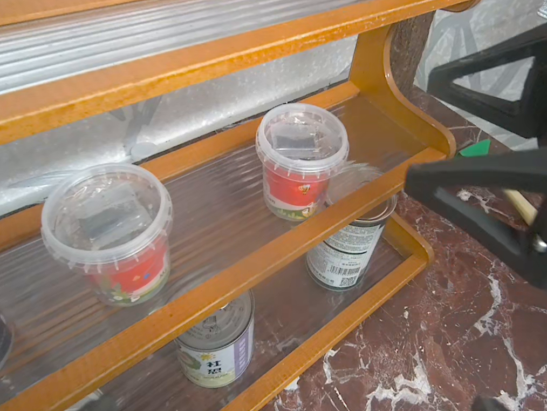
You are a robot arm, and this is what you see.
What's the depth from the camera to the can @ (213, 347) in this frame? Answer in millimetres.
289 mm
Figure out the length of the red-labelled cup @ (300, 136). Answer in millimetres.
83 mm
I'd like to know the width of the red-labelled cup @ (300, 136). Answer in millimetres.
59 mm
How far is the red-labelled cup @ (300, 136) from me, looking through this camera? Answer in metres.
0.277 m
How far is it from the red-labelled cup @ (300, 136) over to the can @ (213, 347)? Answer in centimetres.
16.9 cm
